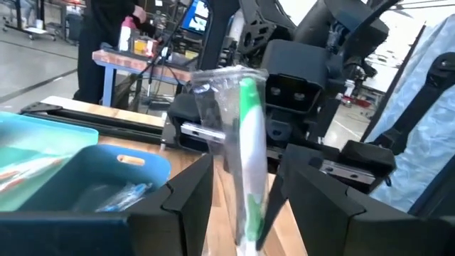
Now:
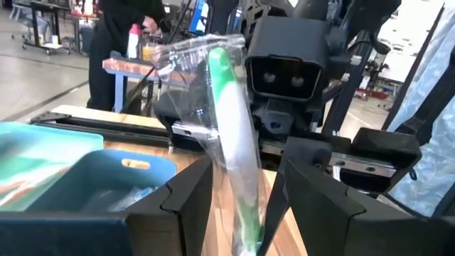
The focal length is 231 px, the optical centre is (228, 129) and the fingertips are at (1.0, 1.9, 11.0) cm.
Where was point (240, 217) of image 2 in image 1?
[246, 212]
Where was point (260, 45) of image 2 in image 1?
[271, 64]
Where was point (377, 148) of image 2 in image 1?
[360, 158]
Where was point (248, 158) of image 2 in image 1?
[260, 164]
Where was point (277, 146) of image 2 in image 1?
[276, 151]
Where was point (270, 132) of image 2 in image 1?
[272, 139]
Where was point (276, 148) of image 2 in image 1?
[274, 152]
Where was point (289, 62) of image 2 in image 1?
[294, 81]
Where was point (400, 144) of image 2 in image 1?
[380, 156]
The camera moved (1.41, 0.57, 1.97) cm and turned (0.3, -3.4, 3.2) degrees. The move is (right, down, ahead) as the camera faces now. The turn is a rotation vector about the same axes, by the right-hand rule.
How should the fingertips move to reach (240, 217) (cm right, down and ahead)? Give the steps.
In image 1: (246, 212)
Lens distortion: small
With the camera's turn undone = (246, 212) rotated by (-0.3, 3.4, -3.2) degrees = (265, 212)
Parallax in x = 265 - 240 = 25 px
Pixels from centre = 265 - 228 = 37 px
Depth = (focal length · move right - pixels from centre · move ahead) / parallax = (231 · 1.41 - 37 · 1.97) / 25 = (325.71 - 72.89) / 25 = 252.82 / 25 = 10.1 cm
Right of the camera = (x - centre x) · depth / focal length = (240 - 228) · 10.1 / 231 = 0.5 cm
Down from the camera = (y - centre y) · depth / focal length = (217 - 129) · 10.1 / 231 = 3.8 cm
From the fingertips = (right, down, depth) - fingertips = (0.5, 3.8, 10.1) - (1.0, 1.9, 11.0) = (-0.5, 1.9, -0.9) cm
If I closed now, would that point be between the fingertips? maybe
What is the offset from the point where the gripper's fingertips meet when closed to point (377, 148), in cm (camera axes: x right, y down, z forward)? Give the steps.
In image 1: (360, 158)
Lens distortion: small
With the camera's turn undone = (360, 158) rotated by (-0.3, 3.4, -3.2) degrees = (380, 152)
Parallax in y = 152 - 148 = 4 px, too small to triangulate
Depth by eye ≈ 14.7 cm
Right of the camera = (x - centre x) · depth / focal length = (377 - 228) · 14.7 / 231 = 9.5 cm
Down from the camera = (y - centre y) · depth / focal length = (148 - 129) · 14.7 / 231 = 1.2 cm
From the fingertips = (right, down, depth) - fingertips = (9.5, 1.2, 14.7) - (1.0, 1.9, 11.0) = (8.5, -0.7, 3.7) cm
If I closed now, would that point be between the fingertips? no
